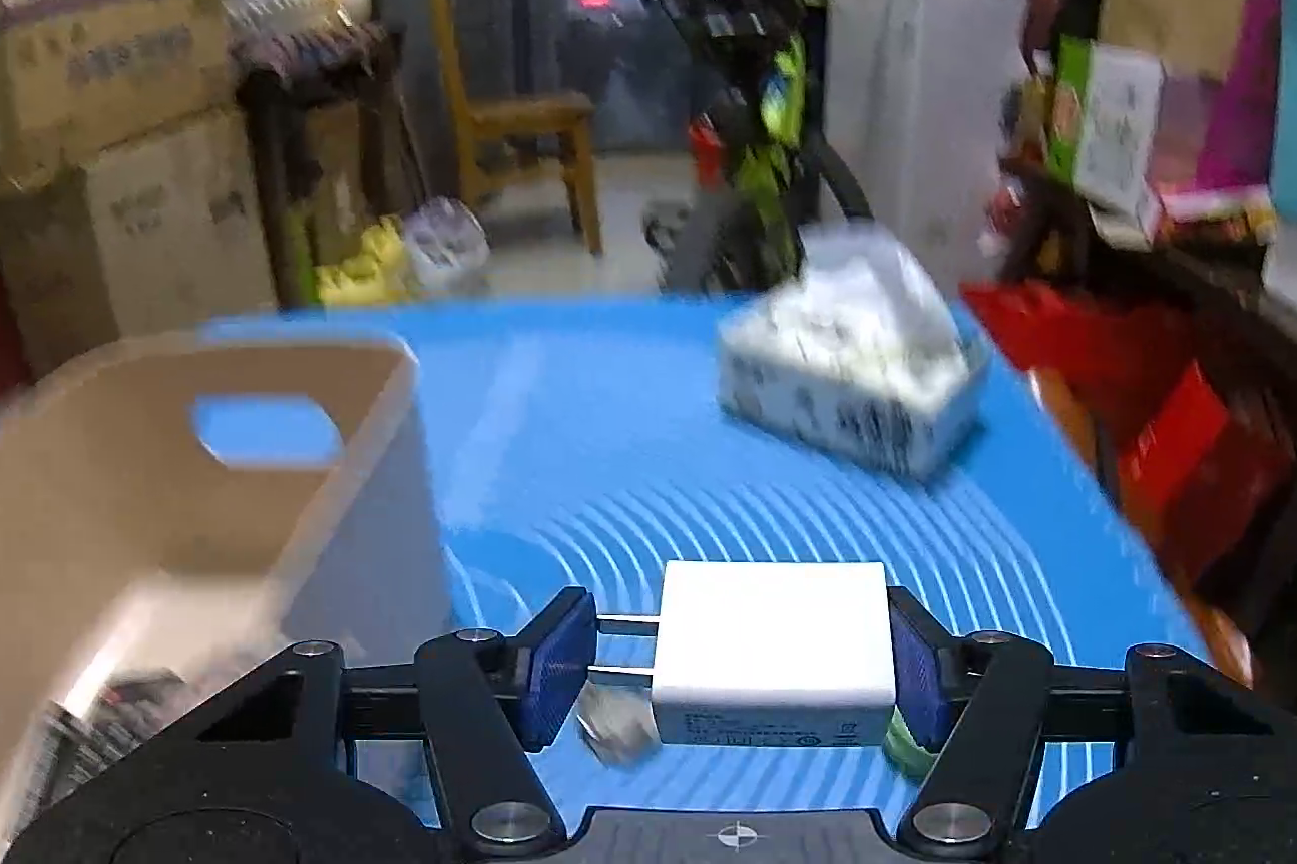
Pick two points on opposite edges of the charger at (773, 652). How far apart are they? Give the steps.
Physical size ~ 3.3 cm
Endpoints: (772, 747), (774, 562)
Size in pixels = sqrt((774 - 772)**2 + (747 - 562)**2) = 185 px
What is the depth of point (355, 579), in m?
0.186
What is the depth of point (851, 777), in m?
0.237
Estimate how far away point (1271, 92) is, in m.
0.616
